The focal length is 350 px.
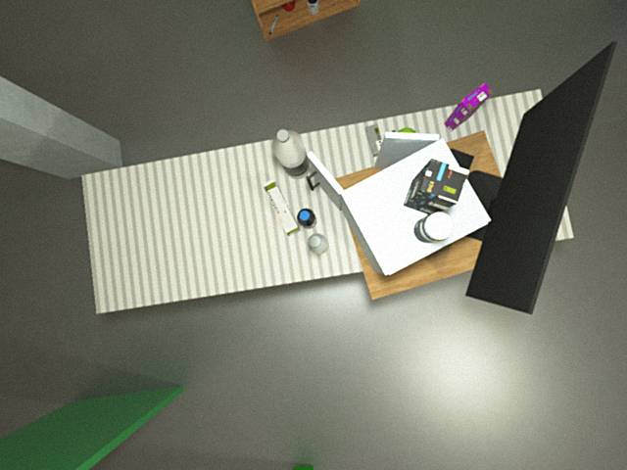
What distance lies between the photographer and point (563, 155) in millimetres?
775

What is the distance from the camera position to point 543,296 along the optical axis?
1902 mm

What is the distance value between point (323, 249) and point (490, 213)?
54.4cm

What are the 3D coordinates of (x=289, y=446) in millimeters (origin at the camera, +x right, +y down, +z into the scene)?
(-132, 1165, 1950)

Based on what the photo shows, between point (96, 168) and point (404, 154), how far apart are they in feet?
6.149

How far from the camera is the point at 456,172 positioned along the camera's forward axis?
2.228 feet

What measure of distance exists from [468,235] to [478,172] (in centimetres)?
21.0

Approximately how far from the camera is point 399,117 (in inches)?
47.48

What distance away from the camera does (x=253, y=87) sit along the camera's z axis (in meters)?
2.119

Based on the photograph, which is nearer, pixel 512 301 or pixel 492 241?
pixel 512 301

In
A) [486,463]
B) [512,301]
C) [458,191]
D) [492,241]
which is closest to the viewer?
[458,191]

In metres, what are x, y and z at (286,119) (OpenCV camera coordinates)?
(-0.159, -0.680, 2.087)

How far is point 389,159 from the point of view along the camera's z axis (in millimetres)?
1069

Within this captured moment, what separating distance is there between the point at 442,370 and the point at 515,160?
130.4 cm

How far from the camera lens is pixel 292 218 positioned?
46.06 inches

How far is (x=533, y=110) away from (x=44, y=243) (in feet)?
8.443

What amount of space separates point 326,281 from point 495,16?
180.6 cm

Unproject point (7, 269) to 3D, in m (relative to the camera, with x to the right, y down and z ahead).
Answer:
(-1.871, 0.212, 2.159)

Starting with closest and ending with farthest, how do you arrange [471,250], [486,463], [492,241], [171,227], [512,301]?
[512,301] < [492,241] < [471,250] < [171,227] < [486,463]

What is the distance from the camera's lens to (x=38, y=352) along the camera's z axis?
2105 millimetres

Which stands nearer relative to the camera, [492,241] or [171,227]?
[492,241]

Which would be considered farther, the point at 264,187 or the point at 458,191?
the point at 264,187

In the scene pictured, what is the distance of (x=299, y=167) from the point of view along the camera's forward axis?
1087 mm
